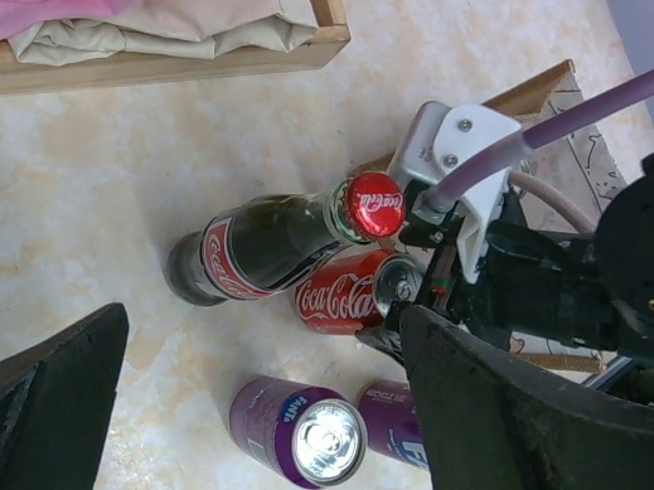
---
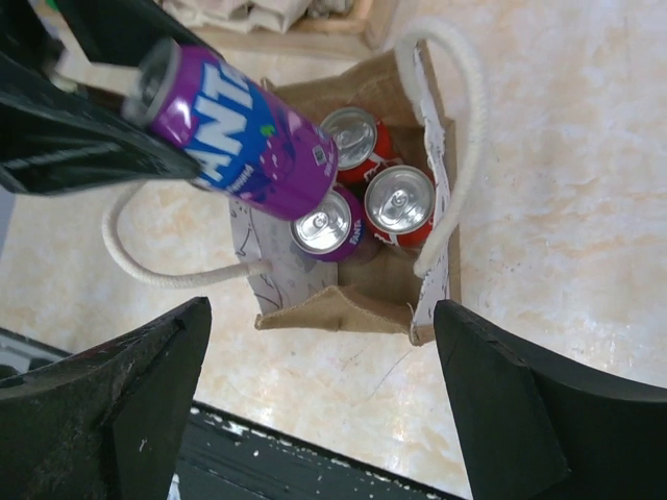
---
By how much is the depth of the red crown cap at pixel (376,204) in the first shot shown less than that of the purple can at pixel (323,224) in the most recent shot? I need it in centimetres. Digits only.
14.7
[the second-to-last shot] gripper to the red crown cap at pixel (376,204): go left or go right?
right
